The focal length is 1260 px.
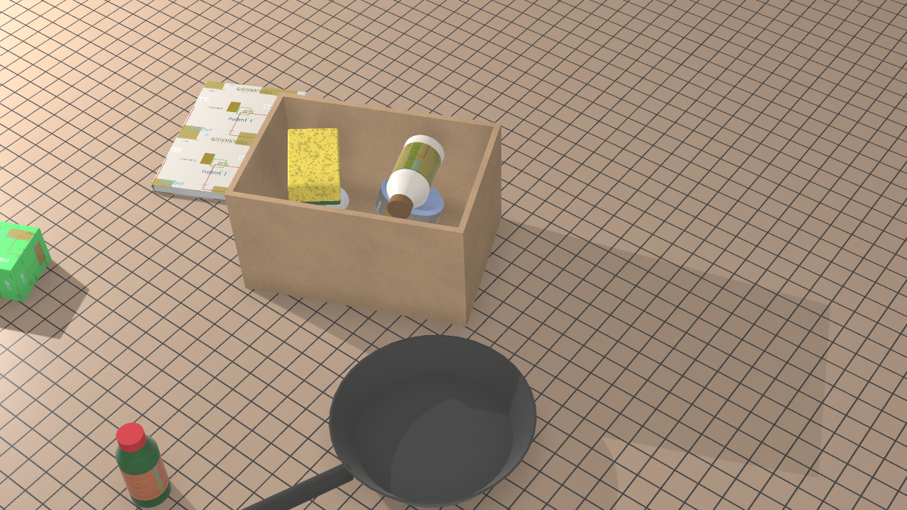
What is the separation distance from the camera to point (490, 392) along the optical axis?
1.529m

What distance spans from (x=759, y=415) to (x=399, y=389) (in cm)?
43.2

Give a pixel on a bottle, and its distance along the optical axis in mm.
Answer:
(142,466), 1382 mm

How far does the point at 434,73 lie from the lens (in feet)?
6.429

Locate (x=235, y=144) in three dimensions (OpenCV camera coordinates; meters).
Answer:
(-0.316, -0.161, 1.837)

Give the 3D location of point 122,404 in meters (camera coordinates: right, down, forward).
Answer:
(-0.402, 0.182, 1.539)

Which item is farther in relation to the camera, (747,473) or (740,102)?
(740,102)

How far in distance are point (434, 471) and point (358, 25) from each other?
870 millimetres

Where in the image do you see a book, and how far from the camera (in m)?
(215, 139), 1.845 m

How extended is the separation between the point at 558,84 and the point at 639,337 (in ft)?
1.664

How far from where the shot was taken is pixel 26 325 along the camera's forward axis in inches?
64.20

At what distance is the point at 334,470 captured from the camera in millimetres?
1408

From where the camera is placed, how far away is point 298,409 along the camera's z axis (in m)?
1.526

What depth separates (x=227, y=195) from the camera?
1540 millimetres

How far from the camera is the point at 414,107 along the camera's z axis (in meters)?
1.905

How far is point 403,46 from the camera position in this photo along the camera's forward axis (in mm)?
2009

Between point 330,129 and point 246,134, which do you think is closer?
point 330,129

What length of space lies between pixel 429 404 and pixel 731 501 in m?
0.369

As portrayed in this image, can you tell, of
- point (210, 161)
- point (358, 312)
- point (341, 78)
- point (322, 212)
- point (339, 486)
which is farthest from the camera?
point (341, 78)
